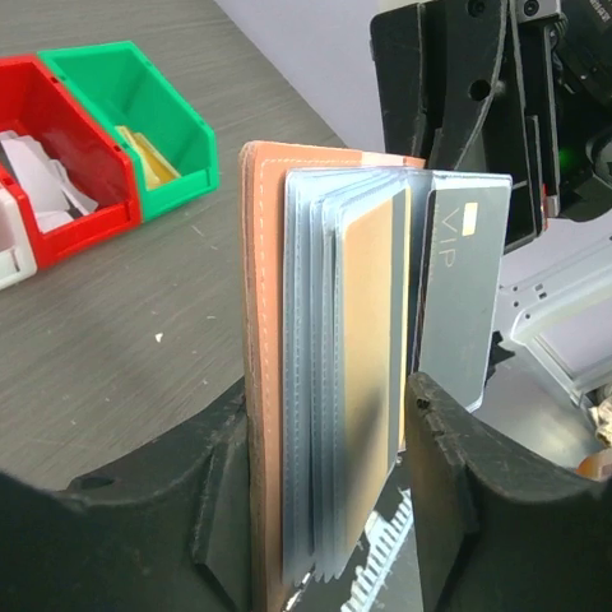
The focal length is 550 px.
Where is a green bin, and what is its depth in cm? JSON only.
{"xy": [189, 160], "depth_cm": 63.8}
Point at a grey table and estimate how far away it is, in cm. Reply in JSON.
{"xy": [61, 370], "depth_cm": 46.7}
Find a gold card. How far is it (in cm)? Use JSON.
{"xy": [370, 319], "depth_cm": 12.3}
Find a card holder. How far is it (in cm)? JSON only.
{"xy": [263, 332], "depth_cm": 9.8}
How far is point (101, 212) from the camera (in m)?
0.515
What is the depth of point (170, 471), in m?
0.076
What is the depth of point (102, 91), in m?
0.616
